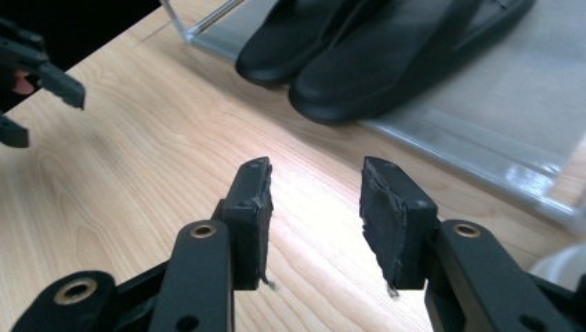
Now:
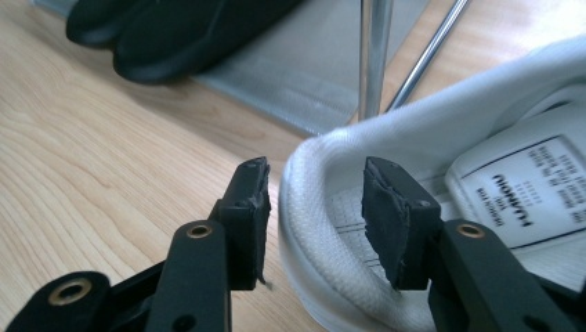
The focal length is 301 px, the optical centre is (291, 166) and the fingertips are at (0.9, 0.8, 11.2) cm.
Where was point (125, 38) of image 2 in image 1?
[301, 78]
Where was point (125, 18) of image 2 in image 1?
[295, 61]
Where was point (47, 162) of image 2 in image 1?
[206, 183]
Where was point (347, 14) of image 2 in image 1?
[526, 77]
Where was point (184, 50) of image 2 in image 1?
[368, 95]
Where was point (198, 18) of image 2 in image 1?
[377, 67]
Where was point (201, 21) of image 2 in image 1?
[384, 69]
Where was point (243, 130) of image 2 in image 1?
[420, 178]
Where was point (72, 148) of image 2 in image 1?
[231, 173]
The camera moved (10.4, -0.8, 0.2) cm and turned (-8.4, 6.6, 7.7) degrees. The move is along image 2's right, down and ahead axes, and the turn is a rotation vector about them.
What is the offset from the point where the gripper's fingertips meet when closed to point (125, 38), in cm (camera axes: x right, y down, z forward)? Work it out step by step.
Match in image 1: (301, 78)
Lens distortion: small
With the camera's turn undone = (301, 78) rotated by (8.4, -6.6, -7.7) degrees = (250, 29)
Shift in x = 250 - 125 = 125 px
Pixels from centre = 250 - 291 = -41 px
Depth = (focal length × move right - pixels from centre × move ahead) / shift = (301 × 10.4 - (-41) × 0.2) / 125 = (3130.4 - (-8.2)) / 125 = 3138.6 / 125 = 25.1 cm
Right of the camera ≈ -14.0 cm
Down from the camera ≈ -10.8 cm
Offset = (right, down, depth) - fingertips = (-14.0, -10.8, 25.1) - (0.9, 0.8, 11.2) = (-14.9, -11.6, 13.9) cm
Between the fingers? no
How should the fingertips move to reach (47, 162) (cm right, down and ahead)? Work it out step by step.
Match in image 1: (206, 183)
Lens distortion: small
With the camera's turn undone = (206, 183) rotated by (8.4, -6.6, -7.7) degrees = (167, 153)
Shift in x = 167 - 47 = 120 px
Pixels from centre = 167 - 291 = -124 px
Depth = (focal length × move right - pixels from centre × move ahead) / shift = (301 × 10.4 - (-124) × 0.2) / 120 = (3130.4 - (-24.8)) / 120 = 3155.2 / 120 = 26.3 cm
Right of the camera ≈ -21.6 cm
Down from the camera ≈ -0.4 cm
Offset = (right, down, depth) - fingertips = (-21.6, -0.4, 26.3) - (0.9, 0.8, 11.2) = (-22.5, -1.2, 15.1) cm
Between the fingers? no
